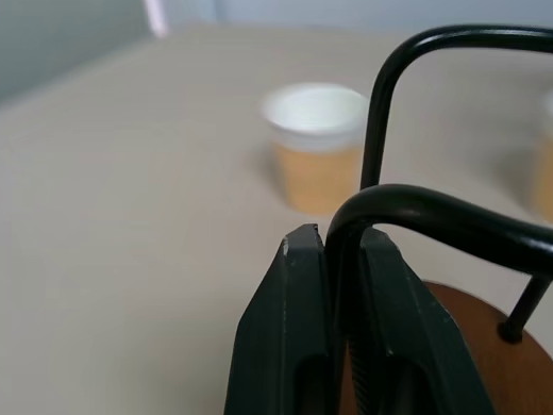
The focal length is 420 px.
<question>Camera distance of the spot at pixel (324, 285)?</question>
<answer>Approximately 70 millimeters</answer>
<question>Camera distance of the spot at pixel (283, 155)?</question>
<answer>Approximately 300 millimeters</answer>
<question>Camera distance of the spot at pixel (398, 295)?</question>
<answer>Approximately 68 millimeters</answer>
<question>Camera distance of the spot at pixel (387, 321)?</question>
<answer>Approximately 64 millimeters</answer>
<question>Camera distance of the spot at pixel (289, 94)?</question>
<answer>Approximately 312 millimeters</answer>
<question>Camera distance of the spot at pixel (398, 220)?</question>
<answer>Approximately 61 millimeters</answer>
